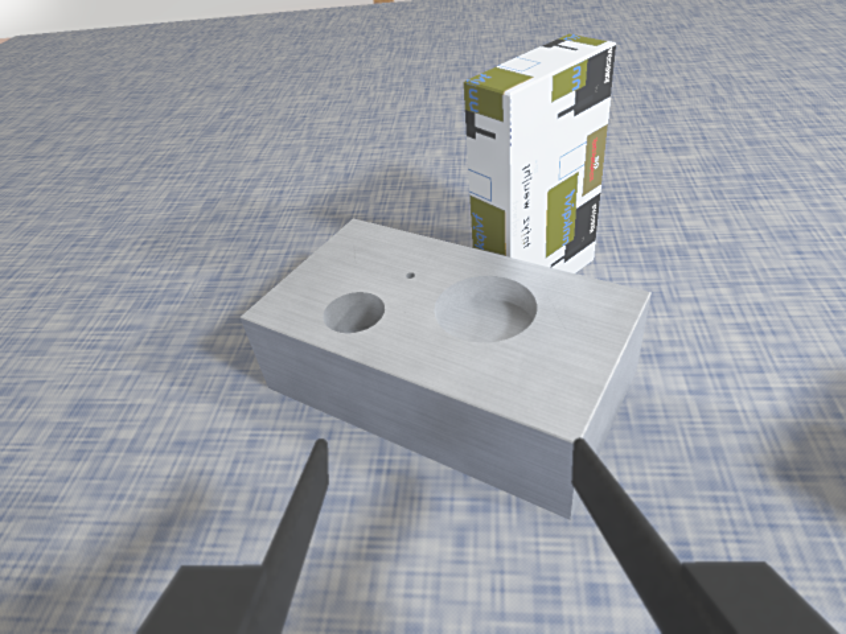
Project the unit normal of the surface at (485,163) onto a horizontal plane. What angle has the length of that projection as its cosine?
0 deg
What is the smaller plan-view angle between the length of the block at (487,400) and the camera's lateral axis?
31 deg
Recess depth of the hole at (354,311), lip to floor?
2.0 cm
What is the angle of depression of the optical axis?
41 deg
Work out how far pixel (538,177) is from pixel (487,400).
10.8 cm
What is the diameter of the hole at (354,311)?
2.5 cm
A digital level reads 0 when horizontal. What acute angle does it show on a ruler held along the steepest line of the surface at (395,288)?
0 deg
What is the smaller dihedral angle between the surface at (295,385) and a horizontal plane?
90 deg
